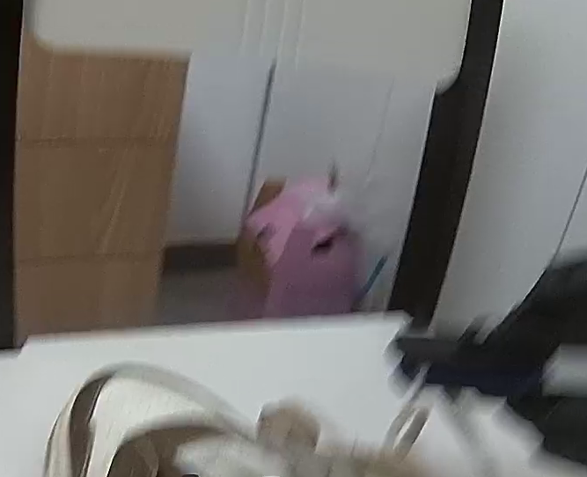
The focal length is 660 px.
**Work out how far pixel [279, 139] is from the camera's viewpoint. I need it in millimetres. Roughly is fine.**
Approximately 1221 millimetres.

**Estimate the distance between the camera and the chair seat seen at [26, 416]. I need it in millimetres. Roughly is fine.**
The camera is 332 millimetres from the chair seat seen at [26, 416].

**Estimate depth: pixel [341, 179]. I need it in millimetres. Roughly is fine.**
It's about 1037 millimetres away.

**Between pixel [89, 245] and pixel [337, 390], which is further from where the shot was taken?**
Pixel [89, 245] is the more distant one.

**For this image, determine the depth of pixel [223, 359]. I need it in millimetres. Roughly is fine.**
It's roughly 419 millimetres from the lens.

